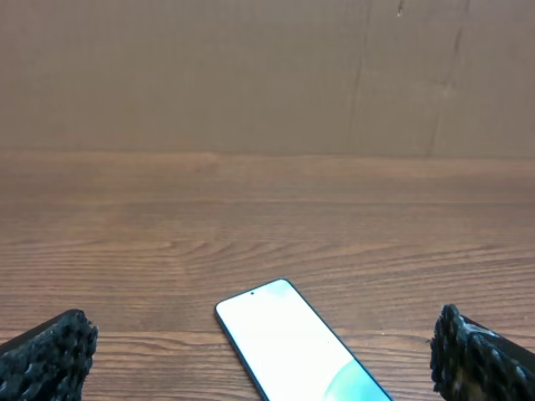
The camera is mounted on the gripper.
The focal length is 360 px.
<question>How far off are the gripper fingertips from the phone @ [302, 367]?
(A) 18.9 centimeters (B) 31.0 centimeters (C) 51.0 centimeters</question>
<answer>A</answer>
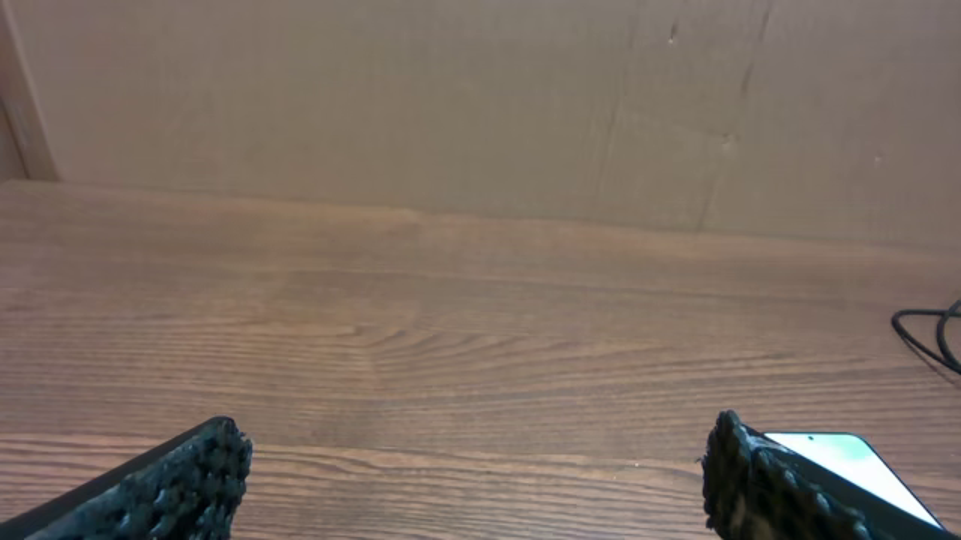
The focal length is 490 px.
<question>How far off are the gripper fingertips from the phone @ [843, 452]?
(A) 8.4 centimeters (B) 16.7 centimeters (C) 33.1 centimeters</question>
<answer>C</answer>
